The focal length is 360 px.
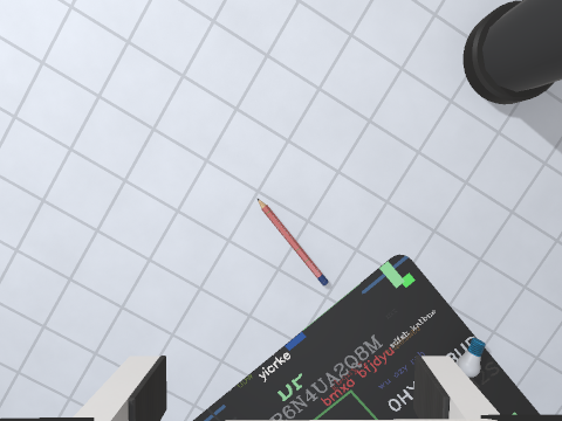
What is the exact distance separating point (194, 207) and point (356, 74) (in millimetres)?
207

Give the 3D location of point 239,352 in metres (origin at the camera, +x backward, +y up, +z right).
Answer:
(-0.390, -0.151, -0.043)

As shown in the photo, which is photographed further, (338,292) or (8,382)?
(8,382)

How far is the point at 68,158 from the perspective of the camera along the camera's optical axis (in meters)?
0.372

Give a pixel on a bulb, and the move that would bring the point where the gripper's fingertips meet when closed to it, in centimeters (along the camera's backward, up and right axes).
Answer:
(472, 358), offset (-24.4, -9.8, 19.4)

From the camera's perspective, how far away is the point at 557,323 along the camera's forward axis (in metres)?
0.371

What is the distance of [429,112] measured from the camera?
350 mm

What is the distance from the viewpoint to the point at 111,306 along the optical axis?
39.0cm

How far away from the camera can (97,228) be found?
1.247 feet

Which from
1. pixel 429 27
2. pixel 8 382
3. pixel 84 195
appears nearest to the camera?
pixel 429 27

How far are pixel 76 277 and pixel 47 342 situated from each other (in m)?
0.077

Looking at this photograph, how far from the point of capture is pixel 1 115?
1.214 ft

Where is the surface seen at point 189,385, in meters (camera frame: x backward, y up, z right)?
(-0.397, -0.187, -0.097)

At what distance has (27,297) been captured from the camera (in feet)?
1.288

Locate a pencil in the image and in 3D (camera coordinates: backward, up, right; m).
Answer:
(293,243), at (-0.366, -0.033, 0.013)

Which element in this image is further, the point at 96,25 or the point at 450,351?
the point at 450,351

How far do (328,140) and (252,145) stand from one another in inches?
2.97

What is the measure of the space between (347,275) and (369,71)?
20.5cm

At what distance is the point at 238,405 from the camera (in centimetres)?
39.6
